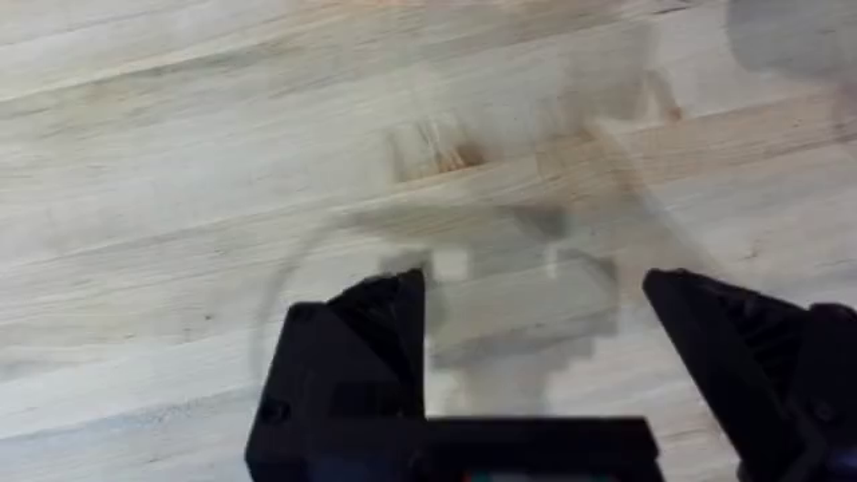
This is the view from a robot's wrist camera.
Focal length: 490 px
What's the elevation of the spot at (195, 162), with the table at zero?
0.0 cm
